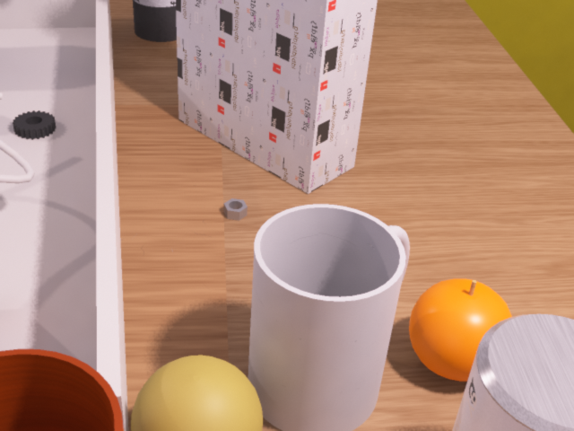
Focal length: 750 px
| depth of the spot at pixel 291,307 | 37 cm |
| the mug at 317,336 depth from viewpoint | 37 cm |
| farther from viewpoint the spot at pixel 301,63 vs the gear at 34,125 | the gear at 34,125 |
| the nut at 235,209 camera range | 57 cm |
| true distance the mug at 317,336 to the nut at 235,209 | 22 cm |
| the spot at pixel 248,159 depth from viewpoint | 64 cm |
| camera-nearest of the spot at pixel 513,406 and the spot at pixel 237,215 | the spot at pixel 513,406 |
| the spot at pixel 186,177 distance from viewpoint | 62 cm |
